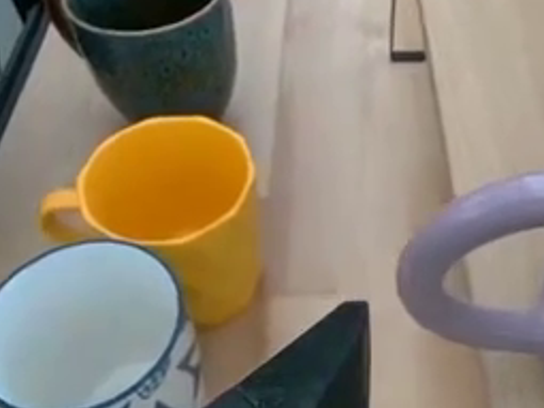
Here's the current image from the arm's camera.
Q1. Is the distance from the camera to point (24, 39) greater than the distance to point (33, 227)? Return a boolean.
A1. true

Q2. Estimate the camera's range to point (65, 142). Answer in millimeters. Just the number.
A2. 544

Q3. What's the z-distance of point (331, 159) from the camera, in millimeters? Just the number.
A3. 507

